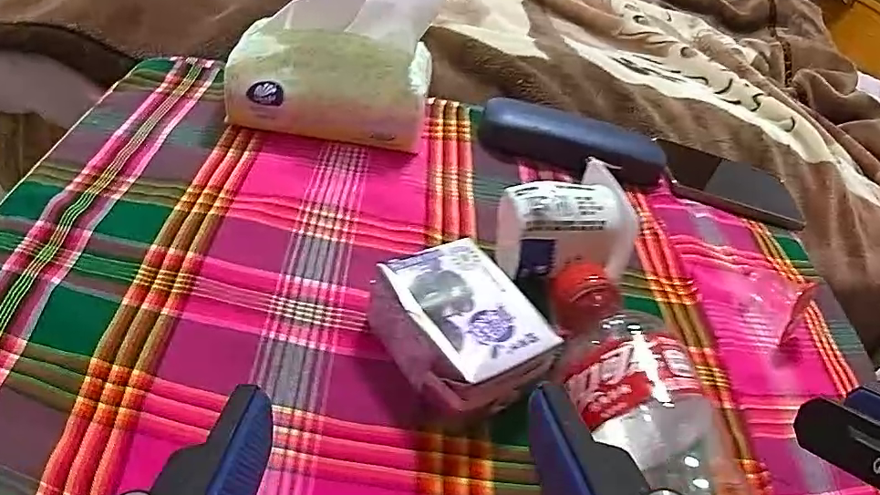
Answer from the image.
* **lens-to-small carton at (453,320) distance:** 220 mm
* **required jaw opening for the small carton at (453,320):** 75 mm
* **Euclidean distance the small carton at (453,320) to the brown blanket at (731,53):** 1191 mm
